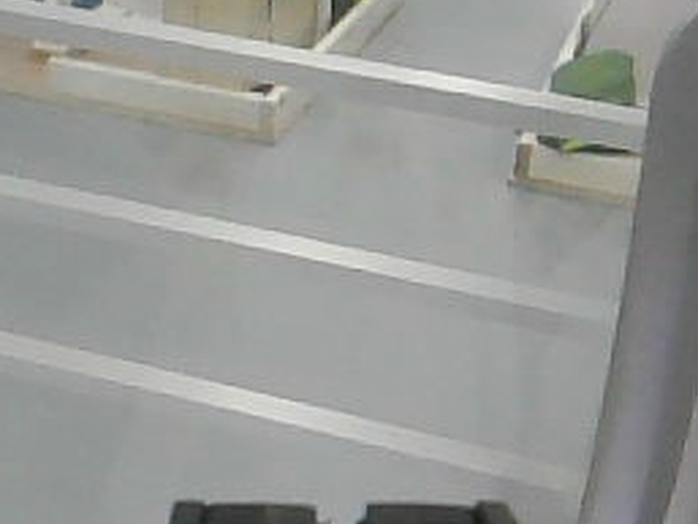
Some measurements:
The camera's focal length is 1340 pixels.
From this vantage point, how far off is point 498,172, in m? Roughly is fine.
0.41

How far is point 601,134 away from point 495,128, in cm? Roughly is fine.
3

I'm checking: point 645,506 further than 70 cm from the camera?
no

